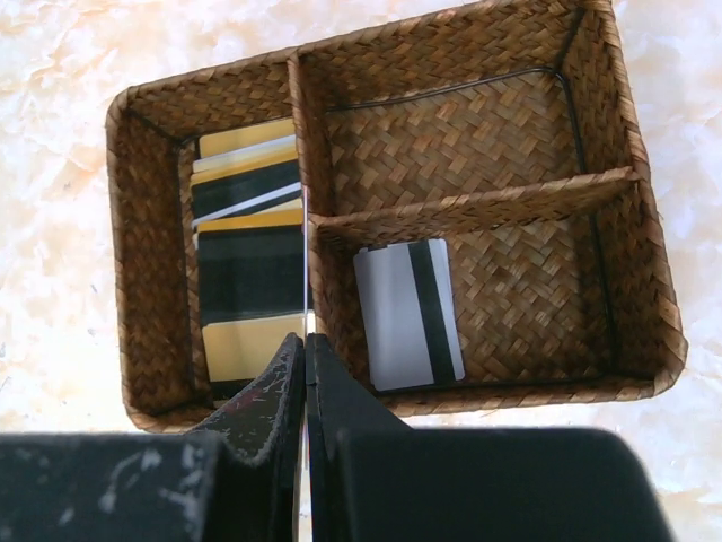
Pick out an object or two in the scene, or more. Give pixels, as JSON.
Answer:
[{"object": "credit card", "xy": [299, 271]}]

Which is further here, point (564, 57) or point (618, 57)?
point (564, 57)

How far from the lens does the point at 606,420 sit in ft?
0.936

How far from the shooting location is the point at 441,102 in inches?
12.46

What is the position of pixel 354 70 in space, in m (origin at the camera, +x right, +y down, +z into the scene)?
(-0.004, -0.116, 0.283)

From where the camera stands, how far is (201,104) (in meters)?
0.291

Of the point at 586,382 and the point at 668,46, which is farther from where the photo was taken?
the point at 668,46

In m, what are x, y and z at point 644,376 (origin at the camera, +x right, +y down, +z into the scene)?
(0.128, 0.048, 0.230)

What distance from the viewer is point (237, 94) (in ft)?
0.939

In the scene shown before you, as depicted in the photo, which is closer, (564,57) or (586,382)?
(586,382)

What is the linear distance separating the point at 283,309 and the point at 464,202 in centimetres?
13.0

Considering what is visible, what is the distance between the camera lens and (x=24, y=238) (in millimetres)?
355

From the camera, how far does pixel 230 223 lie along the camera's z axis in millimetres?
312

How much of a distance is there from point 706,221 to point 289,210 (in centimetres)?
24.2

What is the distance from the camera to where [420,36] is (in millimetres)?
257

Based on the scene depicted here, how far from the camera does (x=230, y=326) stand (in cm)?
30.1

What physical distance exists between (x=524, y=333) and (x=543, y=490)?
0.902 feet

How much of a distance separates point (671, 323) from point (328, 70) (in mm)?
211
